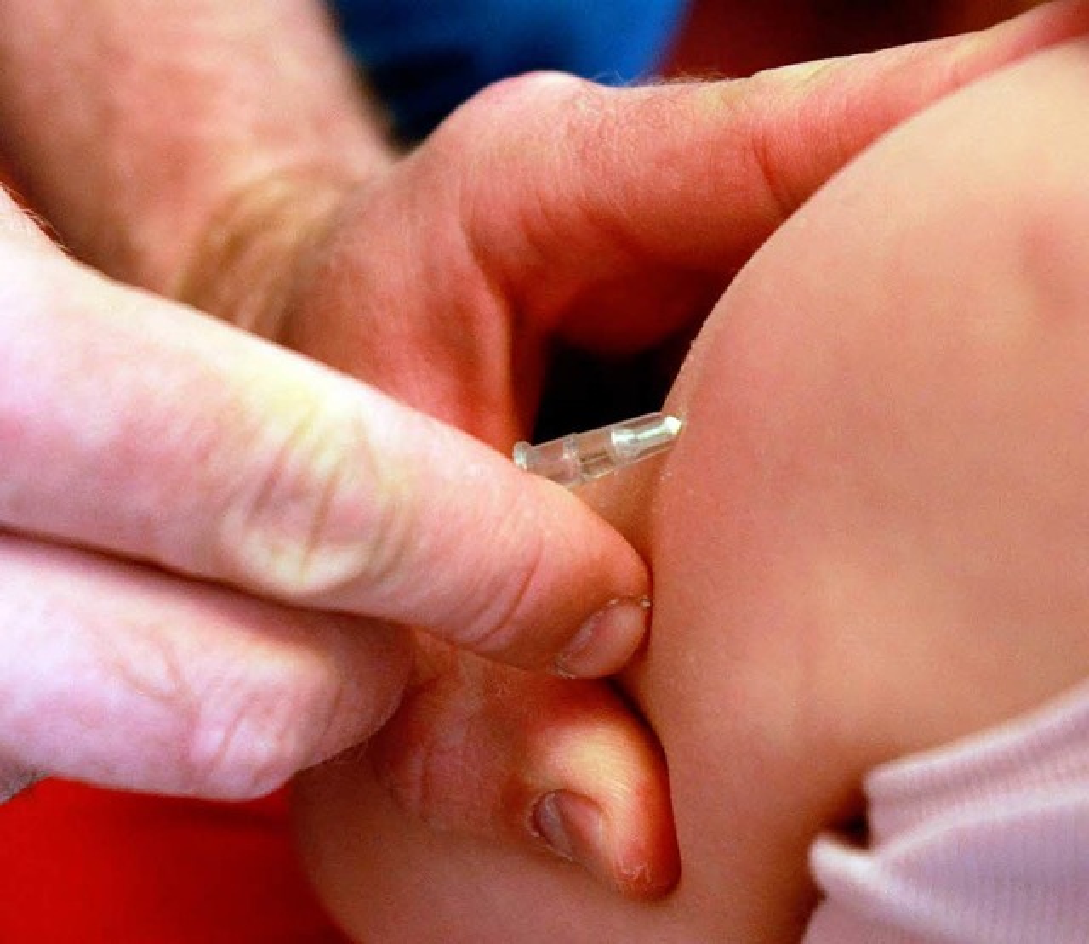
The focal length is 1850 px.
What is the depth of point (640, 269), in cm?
27.9
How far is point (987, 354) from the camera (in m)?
0.190
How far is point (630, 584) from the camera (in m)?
0.226
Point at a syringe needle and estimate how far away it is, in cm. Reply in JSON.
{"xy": [598, 449], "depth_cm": 23.7}
